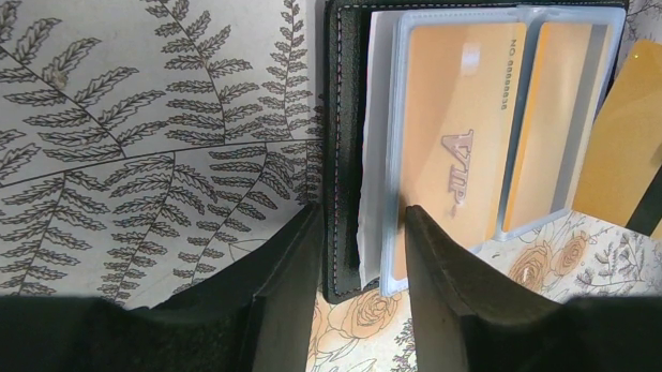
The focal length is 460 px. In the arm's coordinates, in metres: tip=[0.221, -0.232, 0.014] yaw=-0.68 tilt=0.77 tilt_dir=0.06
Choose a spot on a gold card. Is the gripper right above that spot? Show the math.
Gold card: pixel (464, 61)
Going straight down, the gripper lands at: (364, 212)
Gap right in the picture ≈ 0.034 m
Gap up in the picture ≈ 0.047 m
Picture right, in the arm's axes = (cos(yaw), sin(yaw)) = (cos(-0.68), sin(-0.68)) = (0.778, -0.629)
Picture up, in the arm's axes = (-sin(yaw), cos(yaw)) = (0.629, 0.778)
Move = gap right × picture right + gap up × picture up = 0.034 × (0.778, -0.629) + 0.047 × (0.629, 0.778) = (0.056, 0.015) m
Goal = tip + move = (0.221, -0.232) + (0.056, 0.015) = (0.277, -0.217) m
Distance to move = √(0.056² + 0.015²) = 0.058 m
Lined up (within 0.02 m)? 0.058 ≥ 0.02, so no
